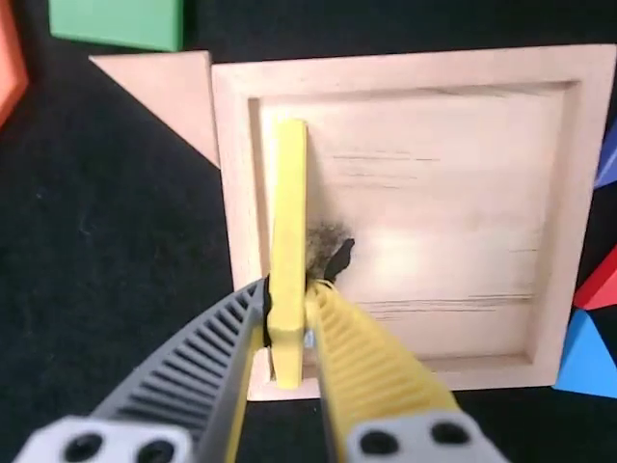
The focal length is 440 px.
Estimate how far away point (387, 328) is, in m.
0.159
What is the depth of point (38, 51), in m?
0.129
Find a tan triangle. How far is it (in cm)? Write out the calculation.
Position in the image: (174, 92)
Edge pixels: (153, 113), (206, 51)
Span in pixels = sqrt((206 - 153)^2 + (113 - 51)^2) = 82 px
Physical span: about 2.4 cm
Depth = focal length * physical span / span in pixels = 440 * 2.4 / 82 = 12.9 cm
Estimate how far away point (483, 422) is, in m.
0.179
